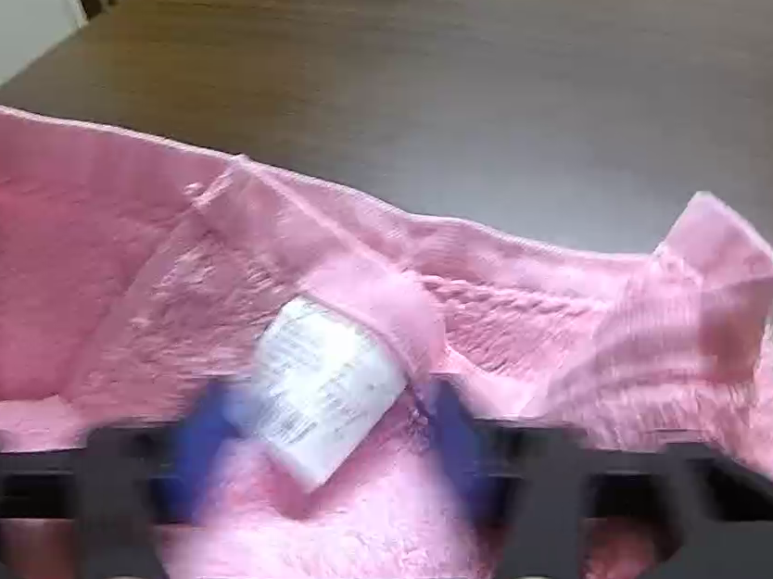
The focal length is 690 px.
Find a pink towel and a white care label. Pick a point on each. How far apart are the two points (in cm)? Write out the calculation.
Pink towel: at (125, 269), depth: about 18.0 cm
White care label: at (321, 382), depth: about 16.2 cm
Offset in the image plane: about 5.9 cm
Depth offset = 18.0 - 16.2 = 1.8 cm
Straight-line distance = sqrt(offset in the image plane^2 + depth offset^2) = sqrt(5.9^2 + 1.8^2) = 6.2 cm
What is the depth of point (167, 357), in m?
0.182
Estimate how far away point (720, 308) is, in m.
0.127
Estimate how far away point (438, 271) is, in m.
0.210
